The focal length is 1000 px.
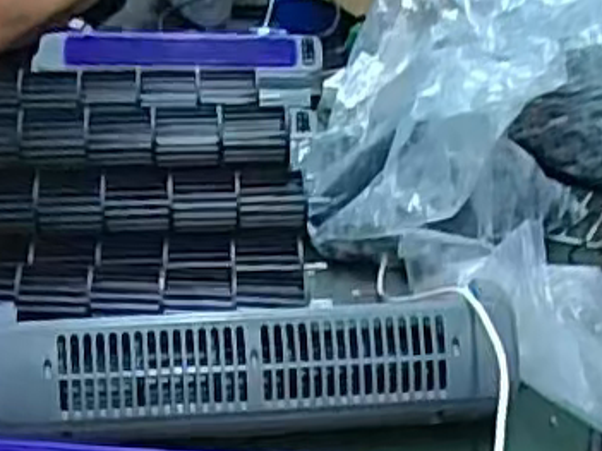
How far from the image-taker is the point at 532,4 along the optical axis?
861 mm

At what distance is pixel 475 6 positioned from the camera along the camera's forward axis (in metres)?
0.912

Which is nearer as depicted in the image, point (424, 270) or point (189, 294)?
point (189, 294)

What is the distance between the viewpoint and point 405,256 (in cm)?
75.7

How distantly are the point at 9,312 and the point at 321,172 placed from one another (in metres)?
0.329

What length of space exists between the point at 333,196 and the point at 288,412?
0.909ft

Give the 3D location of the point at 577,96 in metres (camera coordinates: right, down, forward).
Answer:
(0.237, -0.110, 0.913)

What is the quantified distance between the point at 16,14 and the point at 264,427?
2.527 feet

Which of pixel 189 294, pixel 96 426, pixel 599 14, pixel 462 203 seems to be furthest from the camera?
pixel 599 14

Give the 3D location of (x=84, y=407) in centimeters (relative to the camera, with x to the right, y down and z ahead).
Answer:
(-11.9, 10.1, 54.0)

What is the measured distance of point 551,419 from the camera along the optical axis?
608 mm

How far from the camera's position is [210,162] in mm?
642

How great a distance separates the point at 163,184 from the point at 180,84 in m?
0.112

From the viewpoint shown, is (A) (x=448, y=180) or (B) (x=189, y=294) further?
(A) (x=448, y=180)

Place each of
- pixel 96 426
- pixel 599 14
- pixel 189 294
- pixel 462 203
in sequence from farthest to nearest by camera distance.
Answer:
pixel 599 14, pixel 462 203, pixel 189 294, pixel 96 426

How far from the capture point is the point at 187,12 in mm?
1289

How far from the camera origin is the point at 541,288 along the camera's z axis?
60.9 centimetres

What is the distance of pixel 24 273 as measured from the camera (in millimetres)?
611

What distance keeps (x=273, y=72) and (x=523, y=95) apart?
0.263 m

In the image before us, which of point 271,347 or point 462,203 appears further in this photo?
point 462,203

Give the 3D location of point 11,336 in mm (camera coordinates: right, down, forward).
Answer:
(-161, 62, 541)

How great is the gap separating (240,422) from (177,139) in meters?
0.192

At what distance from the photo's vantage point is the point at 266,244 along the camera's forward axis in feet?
2.113
